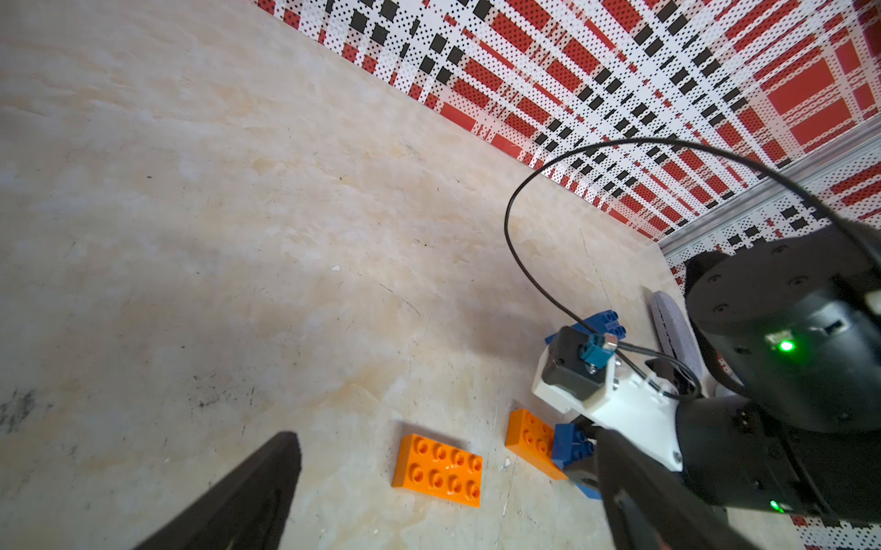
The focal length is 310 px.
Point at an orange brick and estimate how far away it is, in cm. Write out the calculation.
Position in the image: (438, 470)
Edge pixels: (398, 459), (481, 479)
Span in pixels = sqrt((481 - 398)^2 + (479 - 459)^2) = 85 px
True span ≈ 6.5 cm
Depth = focal length * true span / span in pixels = 310 * 6.5 / 85 = 23.7 cm
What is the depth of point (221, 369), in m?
0.195
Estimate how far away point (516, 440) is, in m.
0.275
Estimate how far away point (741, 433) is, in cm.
17.3
